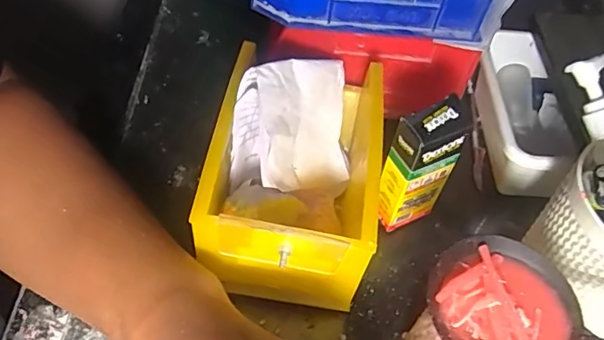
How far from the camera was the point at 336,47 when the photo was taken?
1.301ft

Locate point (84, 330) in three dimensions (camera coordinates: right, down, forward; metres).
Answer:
(-0.136, 0.100, 0.329)

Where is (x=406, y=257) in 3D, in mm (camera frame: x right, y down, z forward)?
(75, 63, 378)

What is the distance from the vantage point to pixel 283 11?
1.238 feet

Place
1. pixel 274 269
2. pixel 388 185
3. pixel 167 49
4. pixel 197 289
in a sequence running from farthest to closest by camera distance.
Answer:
pixel 167 49
pixel 388 185
pixel 274 269
pixel 197 289

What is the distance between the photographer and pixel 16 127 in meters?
0.33

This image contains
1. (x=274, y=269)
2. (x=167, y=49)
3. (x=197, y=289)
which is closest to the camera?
(x=197, y=289)

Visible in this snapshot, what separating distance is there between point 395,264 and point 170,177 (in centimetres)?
18.2

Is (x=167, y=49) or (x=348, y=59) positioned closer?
(x=348, y=59)

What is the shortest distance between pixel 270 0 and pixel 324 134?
10.2cm

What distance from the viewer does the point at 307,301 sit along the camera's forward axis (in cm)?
34.4

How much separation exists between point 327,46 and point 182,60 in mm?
152

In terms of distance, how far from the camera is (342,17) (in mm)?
382

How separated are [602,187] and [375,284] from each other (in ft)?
0.52

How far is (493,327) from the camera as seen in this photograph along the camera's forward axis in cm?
24.1

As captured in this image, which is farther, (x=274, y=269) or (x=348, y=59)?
(x=348, y=59)

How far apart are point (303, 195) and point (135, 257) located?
12.5 cm

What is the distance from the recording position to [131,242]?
0.936 feet

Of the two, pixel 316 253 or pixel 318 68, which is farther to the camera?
pixel 318 68

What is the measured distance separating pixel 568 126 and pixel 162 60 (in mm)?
348

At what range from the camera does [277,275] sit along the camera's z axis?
32.7 centimetres

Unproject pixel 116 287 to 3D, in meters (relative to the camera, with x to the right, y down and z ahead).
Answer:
(-0.094, 0.060, 0.267)

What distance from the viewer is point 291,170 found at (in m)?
0.35
